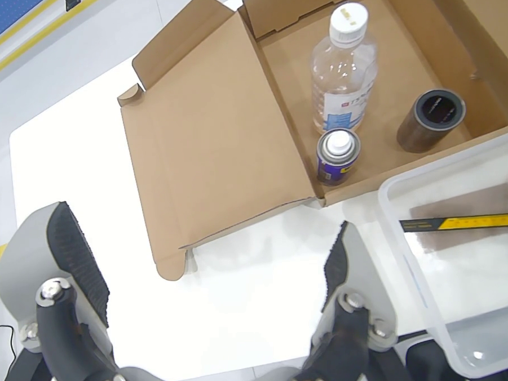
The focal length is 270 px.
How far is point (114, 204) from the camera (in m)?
0.494
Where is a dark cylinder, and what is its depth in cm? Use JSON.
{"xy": [436, 113], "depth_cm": 29.9}
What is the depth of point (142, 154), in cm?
48.1
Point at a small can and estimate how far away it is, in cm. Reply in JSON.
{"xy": [338, 148], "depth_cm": 28.0}
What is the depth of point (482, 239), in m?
0.309
